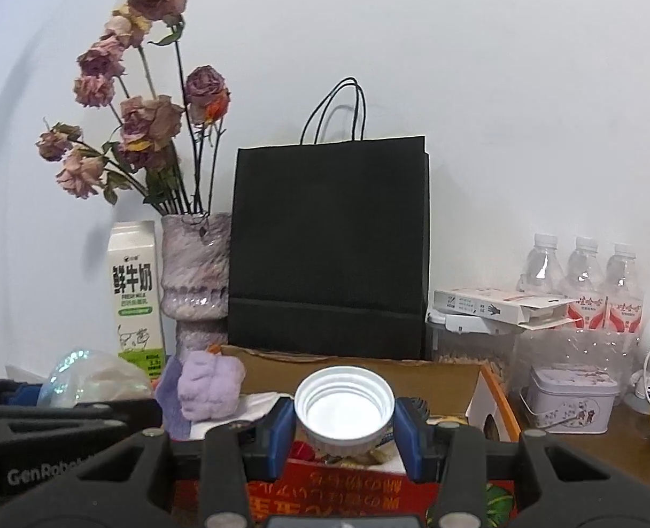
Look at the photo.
What distance separates the surface at (x=473, y=117) from the camera, in metres? Answer in a sentence.
The surface at (x=473, y=117) sits about 0.504 metres away.
How far does the camera sit from the surface at (x=345, y=133), in metres? Tell me briefly.
Roughly 0.565 metres.
Checking: how far is the surface at (x=204, y=396) from my camera right now, in metres? Tell me briefly.
Close to 0.315 metres.
How far is the surface at (x=194, y=90) from me, looking through this camera, in metres? Tell me briefly.
Roughly 0.419 metres from the viewpoint.
camera to the surface at (x=488, y=247) distance pls
Answer in metres. Tell me briefly.
0.513 metres.
How far off is the surface at (x=269, y=299) from the surface at (x=194, y=90), in metres? Answer in a sentence.
My estimate is 0.275 metres.
